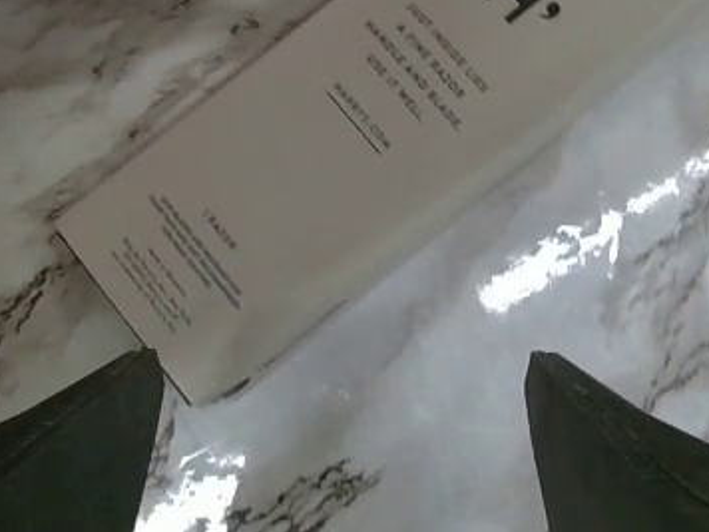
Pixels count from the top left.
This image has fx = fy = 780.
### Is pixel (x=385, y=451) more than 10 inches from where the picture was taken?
no

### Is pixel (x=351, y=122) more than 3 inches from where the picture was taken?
yes

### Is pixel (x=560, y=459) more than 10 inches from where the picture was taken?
no

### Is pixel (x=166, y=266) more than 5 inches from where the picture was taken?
yes

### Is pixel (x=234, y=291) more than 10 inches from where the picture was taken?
no

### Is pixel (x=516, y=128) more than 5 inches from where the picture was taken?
yes

